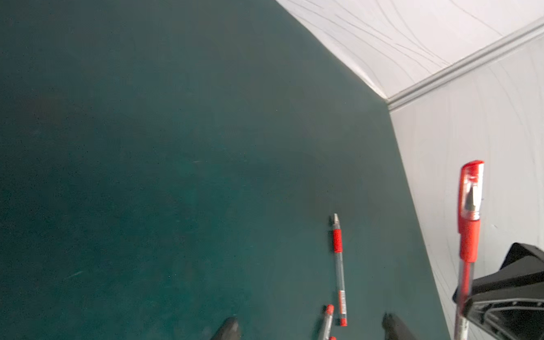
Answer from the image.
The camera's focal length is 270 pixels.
The distance from the camera to the spot at pixel (505, 210) comes out to 572mm.
From the lens, the spot at pixel (352, 303) is about 353mm away.
The estimated depth of the spot at pixel (178, 166) from the camera is 245mm.
The spot at pixel (502, 238) and the spot at pixel (0, 127) differ in depth, and the closer of them is the spot at pixel (0, 127).
The spot at pixel (76, 305) has a depth from the camera of 172mm.
Looking through the camera, the spot at pixel (131, 285) is about 193mm away.
